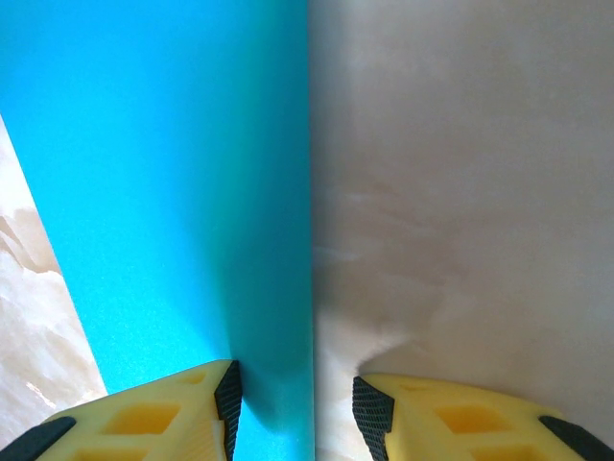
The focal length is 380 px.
Q1. distance from camera to the paper at pixel column 173, row 191? A rough figure will do.
A1. I'd estimate 0.08m.

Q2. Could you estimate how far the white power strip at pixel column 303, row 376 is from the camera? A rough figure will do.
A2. I don't see any white power strip in this image.

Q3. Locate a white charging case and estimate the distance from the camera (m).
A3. I can't answer that: there isn't a white charging case in the photo.

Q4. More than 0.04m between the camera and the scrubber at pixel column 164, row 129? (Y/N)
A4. I can't answer that: there isn't a scrubber in the photo.

